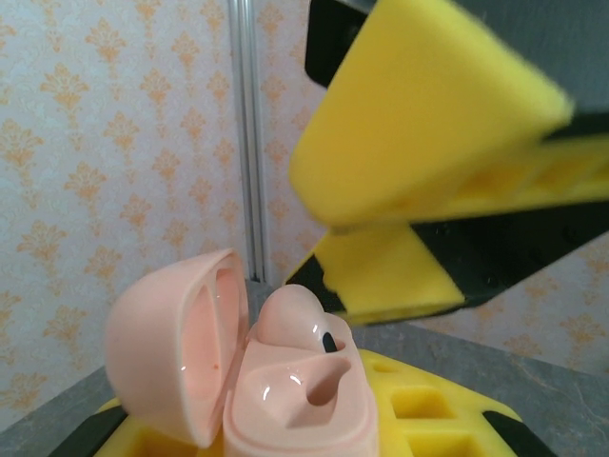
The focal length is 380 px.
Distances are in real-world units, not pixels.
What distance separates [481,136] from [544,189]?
0.081 ft

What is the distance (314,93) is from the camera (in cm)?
69.1

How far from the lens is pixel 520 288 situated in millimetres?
613

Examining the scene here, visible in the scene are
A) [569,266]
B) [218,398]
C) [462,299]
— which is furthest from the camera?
[569,266]

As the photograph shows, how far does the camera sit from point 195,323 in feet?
0.21

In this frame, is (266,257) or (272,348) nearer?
(272,348)

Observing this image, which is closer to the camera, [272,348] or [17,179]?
[272,348]

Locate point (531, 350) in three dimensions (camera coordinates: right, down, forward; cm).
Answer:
(39.6, 20.8, 63.4)

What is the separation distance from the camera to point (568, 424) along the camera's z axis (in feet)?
1.51

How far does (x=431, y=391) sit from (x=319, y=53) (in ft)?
0.45

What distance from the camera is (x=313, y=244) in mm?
797

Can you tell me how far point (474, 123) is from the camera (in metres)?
0.05

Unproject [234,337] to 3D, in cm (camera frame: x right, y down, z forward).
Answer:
(-1.4, 2.2, 7.8)

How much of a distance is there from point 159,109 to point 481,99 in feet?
2.08

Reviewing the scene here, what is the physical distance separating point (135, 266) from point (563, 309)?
691 mm

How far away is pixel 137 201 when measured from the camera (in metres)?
0.59

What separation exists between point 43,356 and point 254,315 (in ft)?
1.09

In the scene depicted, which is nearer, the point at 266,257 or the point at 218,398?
the point at 218,398

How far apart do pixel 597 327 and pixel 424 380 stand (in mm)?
676

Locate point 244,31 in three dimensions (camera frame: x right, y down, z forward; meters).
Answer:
(-0.105, -0.372, 0.701)

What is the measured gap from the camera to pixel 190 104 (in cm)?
65.4

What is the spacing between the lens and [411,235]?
14.1 cm

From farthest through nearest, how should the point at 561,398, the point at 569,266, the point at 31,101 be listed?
the point at 569,266 → the point at 561,398 → the point at 31,101
